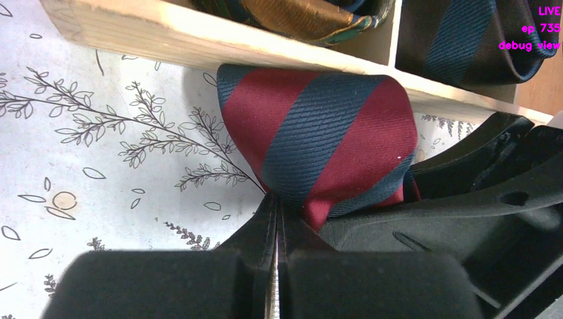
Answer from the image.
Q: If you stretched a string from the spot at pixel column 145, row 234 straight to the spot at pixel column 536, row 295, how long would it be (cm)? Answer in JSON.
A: {"estimate_cm": 16.7}
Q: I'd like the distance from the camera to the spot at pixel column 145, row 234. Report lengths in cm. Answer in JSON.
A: {"estimate_cm": 12.4}
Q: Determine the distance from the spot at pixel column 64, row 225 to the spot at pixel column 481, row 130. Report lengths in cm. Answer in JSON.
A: {"estimate_cm": 20.6}
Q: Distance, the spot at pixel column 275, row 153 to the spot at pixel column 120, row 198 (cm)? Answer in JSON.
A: {"estimate_cm": 6.9}
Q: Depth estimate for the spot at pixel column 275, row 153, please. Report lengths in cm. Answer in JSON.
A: {"estimate_cm": 10.4}
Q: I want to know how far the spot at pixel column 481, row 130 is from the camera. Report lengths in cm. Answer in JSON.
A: {"estimate_cm": 15.7}
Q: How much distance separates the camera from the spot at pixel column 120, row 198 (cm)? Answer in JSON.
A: {"estimate_cm": 11.8}
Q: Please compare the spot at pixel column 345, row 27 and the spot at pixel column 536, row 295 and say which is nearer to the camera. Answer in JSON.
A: {"estimate": "spot at pixel column 345, row 27"}
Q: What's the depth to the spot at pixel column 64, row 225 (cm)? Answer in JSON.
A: {"estimate_cm": 11.0}
